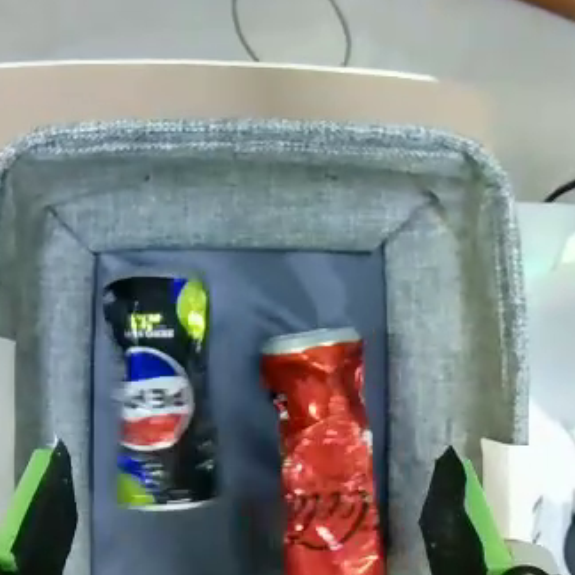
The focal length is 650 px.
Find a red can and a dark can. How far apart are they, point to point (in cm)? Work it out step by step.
Red can: at (311, 370), depth ≈ 29.5 cm
Dark can: at (157, 313), depth ≈ 29.0 cm
Gap in the image plane ≈ 7.6 cm
Depth gap = 29.5 − 29.0 = 0.5 cm
Straight-line distance = √(gap in the image plane² + depth gap²) = √(7.6² + 0.5²) = 7.6 cm
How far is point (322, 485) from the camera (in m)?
0.291
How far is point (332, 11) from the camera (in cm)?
126.5
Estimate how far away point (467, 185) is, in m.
0.279
